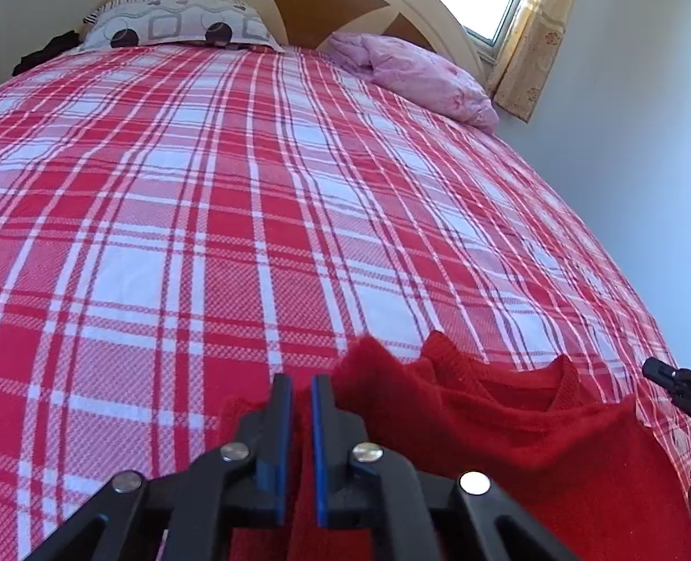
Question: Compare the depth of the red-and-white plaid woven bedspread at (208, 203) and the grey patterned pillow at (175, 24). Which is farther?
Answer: The grey patterned pillow.

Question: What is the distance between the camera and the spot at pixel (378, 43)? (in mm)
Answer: About 953 mm.

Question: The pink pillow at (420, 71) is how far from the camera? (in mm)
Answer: About 938 mm.

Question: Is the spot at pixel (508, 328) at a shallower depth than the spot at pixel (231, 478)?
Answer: No.

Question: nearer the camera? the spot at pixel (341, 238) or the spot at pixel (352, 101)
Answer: The spot at pixel (341, 238).

